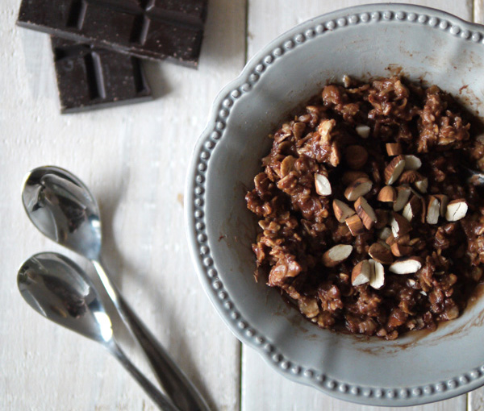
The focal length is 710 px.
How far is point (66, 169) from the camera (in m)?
0.360
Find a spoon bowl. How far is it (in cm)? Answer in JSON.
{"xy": [64, 296], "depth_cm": 35.0}
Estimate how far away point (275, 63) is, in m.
0.299
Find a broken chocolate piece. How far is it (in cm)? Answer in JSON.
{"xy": [96, 76], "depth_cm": 35.9}
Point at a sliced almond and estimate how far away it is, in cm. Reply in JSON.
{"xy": [406, 265], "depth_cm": 29.6}
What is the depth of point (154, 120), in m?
0.357
